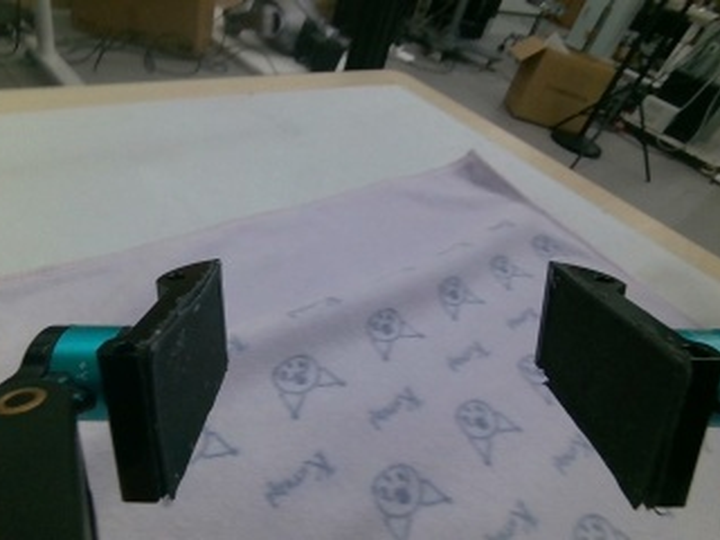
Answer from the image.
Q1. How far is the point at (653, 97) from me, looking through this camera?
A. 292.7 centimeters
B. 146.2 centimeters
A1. A. 292.7 centimeters

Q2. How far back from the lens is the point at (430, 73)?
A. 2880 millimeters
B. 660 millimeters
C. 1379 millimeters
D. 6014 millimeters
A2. A. 2880 millimeters

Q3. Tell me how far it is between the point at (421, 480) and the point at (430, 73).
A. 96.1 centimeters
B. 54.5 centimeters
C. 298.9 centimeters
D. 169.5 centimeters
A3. C. 298.9 centimeters

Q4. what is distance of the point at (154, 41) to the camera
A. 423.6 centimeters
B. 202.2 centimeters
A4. B. 202.2 centimeters

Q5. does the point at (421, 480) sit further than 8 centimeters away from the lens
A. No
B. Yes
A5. B. Yes

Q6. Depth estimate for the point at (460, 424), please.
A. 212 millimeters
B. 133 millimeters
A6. A. 212 millimeters

